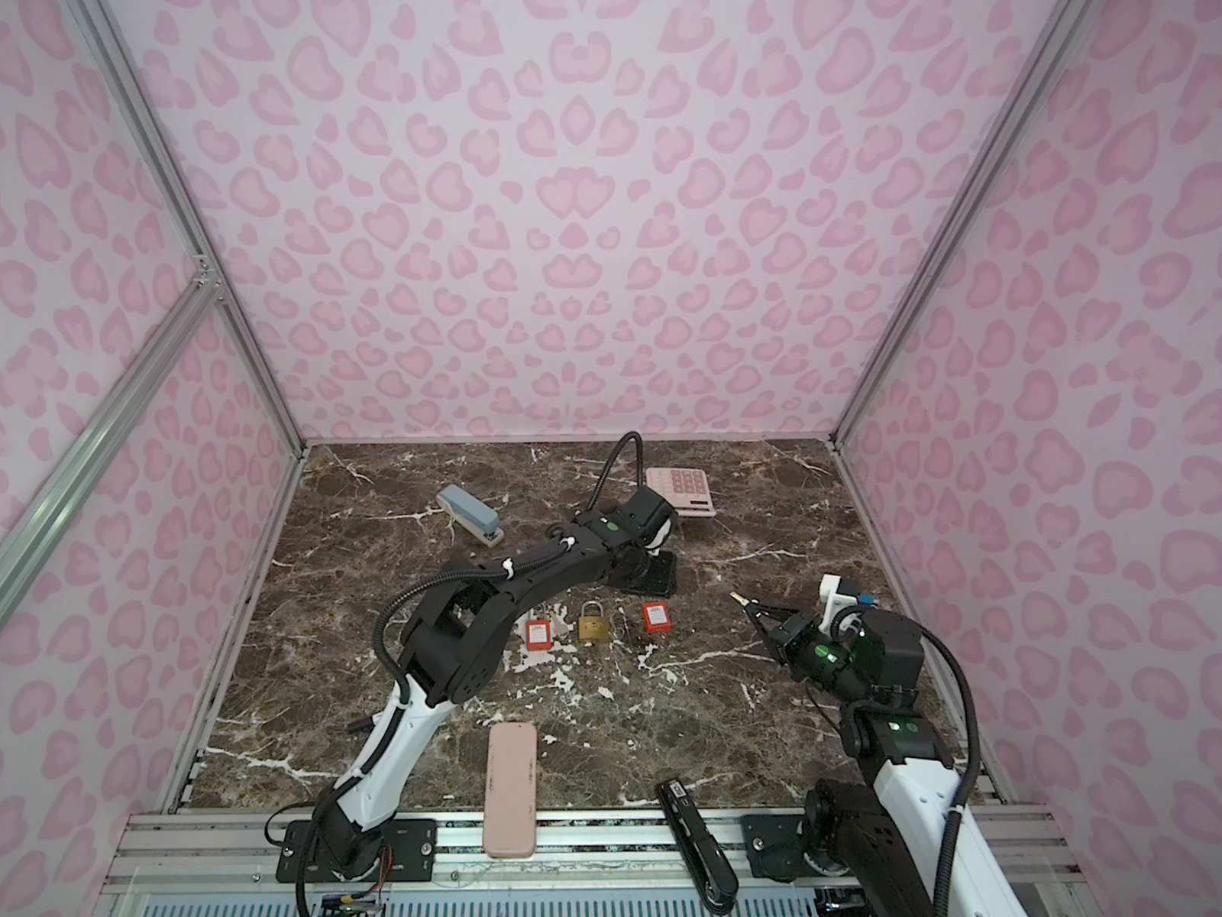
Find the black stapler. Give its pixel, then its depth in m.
(708, 863), 0.692 m
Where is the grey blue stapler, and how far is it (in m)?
(476, 518), 1.033 m
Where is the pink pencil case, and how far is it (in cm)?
(511, 754), 80.4 cm
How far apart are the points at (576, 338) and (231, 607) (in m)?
0.801
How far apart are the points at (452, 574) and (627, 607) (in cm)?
47.1
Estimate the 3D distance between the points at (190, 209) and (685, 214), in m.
0.762
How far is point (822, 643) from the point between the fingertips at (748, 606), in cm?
12.0
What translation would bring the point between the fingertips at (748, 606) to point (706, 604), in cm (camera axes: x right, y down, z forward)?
-0.8, 3.1, 17.2
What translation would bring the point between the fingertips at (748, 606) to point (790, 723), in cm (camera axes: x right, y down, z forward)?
7.9, 18.4, 4.5
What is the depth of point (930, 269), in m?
0.944
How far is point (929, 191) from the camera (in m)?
0.880
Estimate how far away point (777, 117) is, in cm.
81.4
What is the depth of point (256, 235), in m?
0.924
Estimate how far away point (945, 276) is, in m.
0.948
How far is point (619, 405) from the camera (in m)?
1.208
